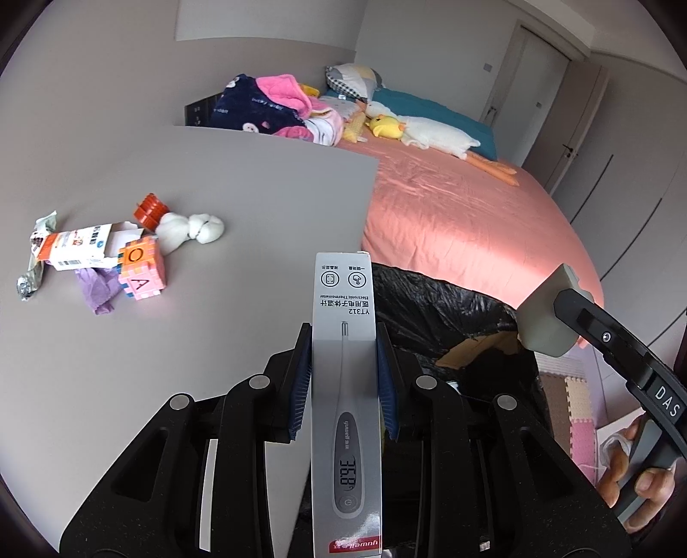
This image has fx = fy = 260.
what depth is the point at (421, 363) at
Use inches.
Its depth is about 20.7 inches.
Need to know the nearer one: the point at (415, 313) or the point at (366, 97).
It's the point at (415, 313).
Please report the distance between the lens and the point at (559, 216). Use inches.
Looks like 52.6 inches.
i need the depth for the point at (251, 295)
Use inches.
Close to 8.9 inches.
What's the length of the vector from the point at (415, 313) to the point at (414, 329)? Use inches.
That's roughly 2.0 inches.
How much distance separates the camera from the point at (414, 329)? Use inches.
18.5 inches.
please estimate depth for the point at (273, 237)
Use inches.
The depth is 11.0 inches.
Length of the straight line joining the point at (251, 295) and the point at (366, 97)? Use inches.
It comes to 72.3 inches.
